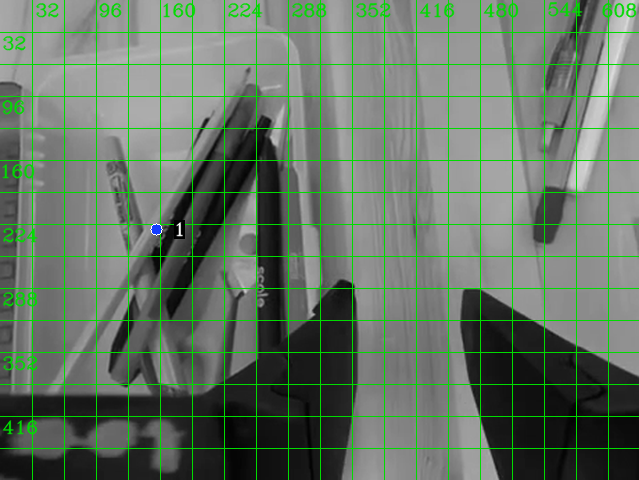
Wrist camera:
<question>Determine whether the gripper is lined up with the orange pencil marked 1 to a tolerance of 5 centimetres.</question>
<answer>Nope</answer>
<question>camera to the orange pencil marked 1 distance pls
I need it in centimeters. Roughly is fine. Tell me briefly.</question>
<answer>Approximately 20 centimetres.</answer>
